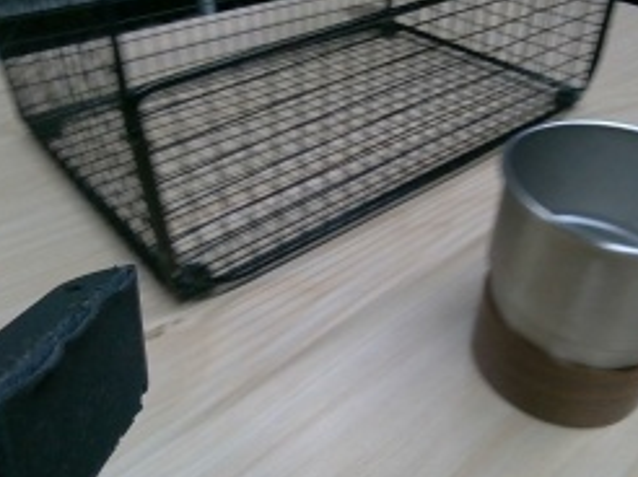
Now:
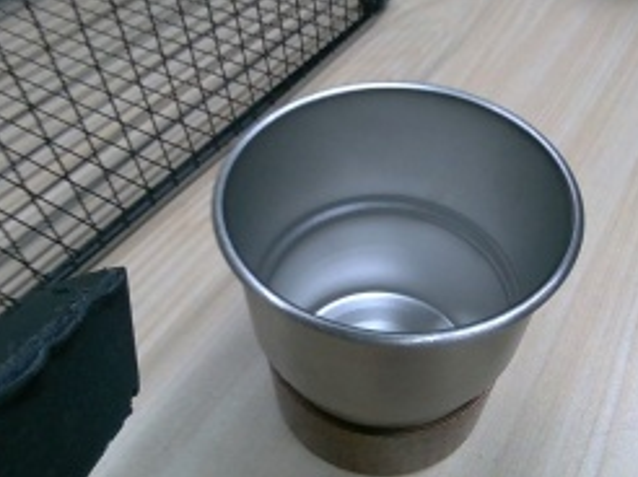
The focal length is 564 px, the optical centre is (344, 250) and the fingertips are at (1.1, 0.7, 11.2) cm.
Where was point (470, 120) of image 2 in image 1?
out of view
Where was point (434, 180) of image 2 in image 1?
[634, 206]
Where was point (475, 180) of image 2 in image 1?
out of view
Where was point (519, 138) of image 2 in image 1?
out of view
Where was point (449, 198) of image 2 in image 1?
out of view
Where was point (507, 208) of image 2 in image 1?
out of view
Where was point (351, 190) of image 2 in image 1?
[566, 206]
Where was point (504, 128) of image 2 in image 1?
out of view
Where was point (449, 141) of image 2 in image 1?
out of view
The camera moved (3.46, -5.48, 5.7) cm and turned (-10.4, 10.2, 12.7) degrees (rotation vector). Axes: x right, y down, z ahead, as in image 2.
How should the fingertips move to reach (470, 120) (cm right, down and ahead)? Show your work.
Match in image 1: out of view, so can't triangulate
Depth by eye ≈ 14.5 cm
Right of the camera = (x - centre x) × depth / focal length = (470 - 344) × 14.5 / 564 = 3.2 cm
Down from the camera = (y - centre y) × depth / focal length = (120 - 250) × 14.5 / 564 = -3.3 cm
From the fingertips = (right, down, depth) - fingertips = (3.2, -3.3, 14.5) - (1.1, 0.7, 11.2) = (2.1, -4.0, 3.3) cm
If I closed now, would that point be between the fingertips? no
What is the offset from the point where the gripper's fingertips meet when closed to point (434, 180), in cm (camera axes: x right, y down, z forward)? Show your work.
Match in image 1: (634, 206)
Lens distortion: small
Without the rotation = (634, 206) rotated by (10.4, -10.2, -12.7) degrees = (499, 57)
Disparity in y = 57 - 180 = -123 px
Pixels from centre = 57 - 250 = -193 px
Depth = (focal length × move down - pixels from centre × move ahead) / disparity = (564 × (-5.48) - (-193) × 5.7) / (-123) = (-3090.72 - (-1100.1)) / (-123) = -1990.62 / (-123) = 16.2 cm
Right of the camera = (x - centre x) × depth / focal length = (434 - 344) × 16.2 / 564 = 2.6 cm
Down from the camera = (y - centre y) × depth / focal length = (180 - 250) × 16.2 / 564 = -2.0 cm
From the fingertips = (right, down, depth) - fingertips = (2.6, -2.0, 16.2) - (1.1, 0.7, 11.2) = (1.5, -2.7, 5.0) cm
If I closed now, would that point be between the fingertips? no
